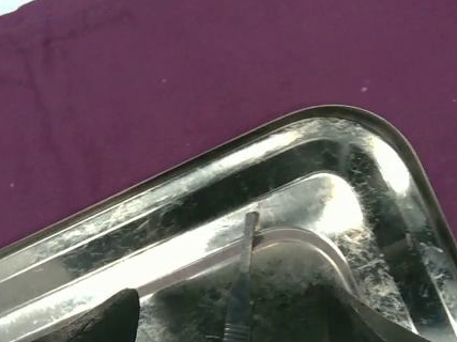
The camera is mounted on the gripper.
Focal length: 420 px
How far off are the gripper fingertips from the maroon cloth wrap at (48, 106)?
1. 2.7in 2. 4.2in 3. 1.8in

2. 4.2in

